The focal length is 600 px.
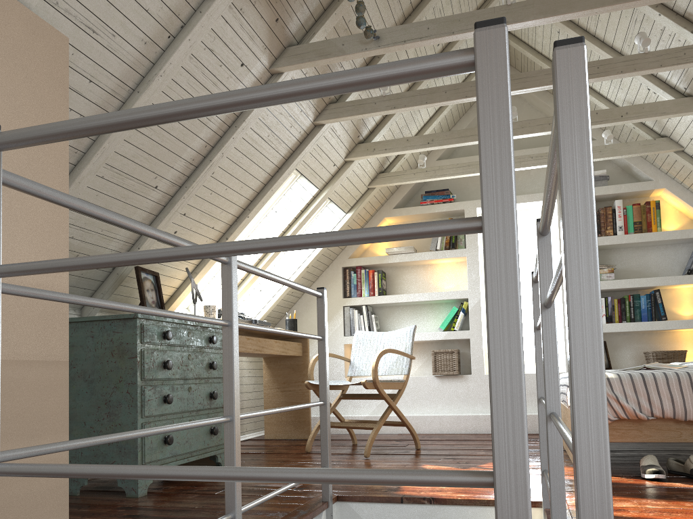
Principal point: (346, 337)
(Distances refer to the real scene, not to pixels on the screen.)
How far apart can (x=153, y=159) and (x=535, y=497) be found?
2098mm

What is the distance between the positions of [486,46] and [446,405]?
4.26 m

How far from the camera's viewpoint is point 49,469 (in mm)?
712

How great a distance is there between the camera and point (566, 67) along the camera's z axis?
62 centimetres

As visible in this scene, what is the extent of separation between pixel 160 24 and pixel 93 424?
1600 mm

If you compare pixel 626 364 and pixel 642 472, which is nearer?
pixel 642 472

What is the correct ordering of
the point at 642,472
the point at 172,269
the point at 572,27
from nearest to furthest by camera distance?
the point at 642,472
the point at 172,269
the point at 572,27

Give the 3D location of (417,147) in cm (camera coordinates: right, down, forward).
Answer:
(44, -118, 372)

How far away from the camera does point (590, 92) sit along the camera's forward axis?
160 inches

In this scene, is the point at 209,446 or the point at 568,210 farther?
the point at 209,446

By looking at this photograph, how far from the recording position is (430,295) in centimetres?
479

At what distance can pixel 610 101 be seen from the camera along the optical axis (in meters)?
4.03

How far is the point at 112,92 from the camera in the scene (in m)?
2.18

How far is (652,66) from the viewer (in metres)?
2.80

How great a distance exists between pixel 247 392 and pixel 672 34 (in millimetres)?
3578

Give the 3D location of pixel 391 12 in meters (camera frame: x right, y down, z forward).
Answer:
(0.23, -1.67, 3.07)

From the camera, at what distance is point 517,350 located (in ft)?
1.83

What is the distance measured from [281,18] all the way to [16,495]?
2.11m

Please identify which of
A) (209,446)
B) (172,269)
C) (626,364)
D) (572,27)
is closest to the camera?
(209,446)

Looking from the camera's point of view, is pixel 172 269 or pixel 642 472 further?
pixel 172 269

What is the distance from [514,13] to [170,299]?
2.32 meters

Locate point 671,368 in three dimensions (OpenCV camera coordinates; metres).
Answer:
(1.56, 0.15, 2.86)

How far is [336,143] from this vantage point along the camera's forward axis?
3.64 meters
